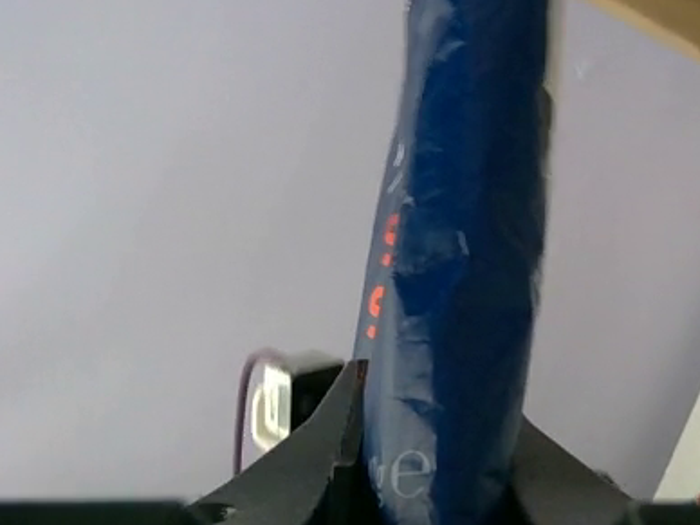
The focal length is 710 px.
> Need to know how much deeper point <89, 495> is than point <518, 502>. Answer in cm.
roughly 72.5cm
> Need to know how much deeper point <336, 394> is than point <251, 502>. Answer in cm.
roughly 4.6cm
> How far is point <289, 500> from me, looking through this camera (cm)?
roughly 7.9cm
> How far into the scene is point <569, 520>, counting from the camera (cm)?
roughly 6.8cm
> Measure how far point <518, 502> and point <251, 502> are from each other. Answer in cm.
roughly 2.9cm
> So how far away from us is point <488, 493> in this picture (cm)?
roughly 7.8cm
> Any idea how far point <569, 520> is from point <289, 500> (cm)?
roughly 3.1cm
